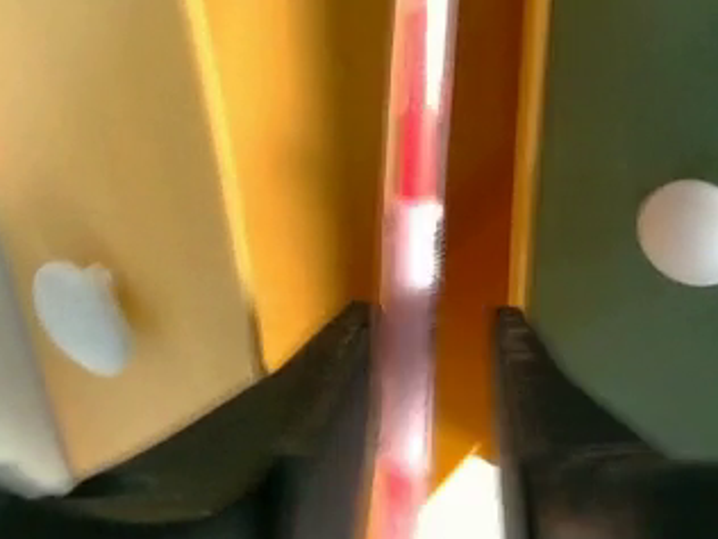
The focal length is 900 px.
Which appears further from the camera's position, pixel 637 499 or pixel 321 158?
pixel 321 158

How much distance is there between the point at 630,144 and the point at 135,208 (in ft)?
0.301

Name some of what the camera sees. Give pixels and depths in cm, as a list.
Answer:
- open yellow drawer [187, 78]: 11.7 cm
- red pen [416, 169]: 14.2 cm

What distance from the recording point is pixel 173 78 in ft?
0.389

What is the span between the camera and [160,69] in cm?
11.9

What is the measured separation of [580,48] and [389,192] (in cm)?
5.2

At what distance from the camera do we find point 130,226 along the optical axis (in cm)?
14.5

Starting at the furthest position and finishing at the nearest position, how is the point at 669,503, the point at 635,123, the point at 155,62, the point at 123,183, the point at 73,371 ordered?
the point at 73,371
the point at 635,123
the point at 123,183
the point at 155,62
the point at 669,503

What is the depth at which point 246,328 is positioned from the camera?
13.9 cm

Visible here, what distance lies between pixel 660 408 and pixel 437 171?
8.9 cm

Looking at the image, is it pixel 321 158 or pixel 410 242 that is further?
pixel 321 158

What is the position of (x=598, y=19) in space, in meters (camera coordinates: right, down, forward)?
(0.045, -0.047, 0.160)

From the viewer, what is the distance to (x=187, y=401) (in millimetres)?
161

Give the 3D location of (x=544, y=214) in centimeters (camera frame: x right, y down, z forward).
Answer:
(4.0, -1.2, 19.0)

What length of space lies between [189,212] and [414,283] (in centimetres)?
3.7

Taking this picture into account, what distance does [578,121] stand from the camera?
17.3 cm

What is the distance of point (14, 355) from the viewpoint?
193 mm

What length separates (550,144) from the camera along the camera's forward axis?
0.179 metres
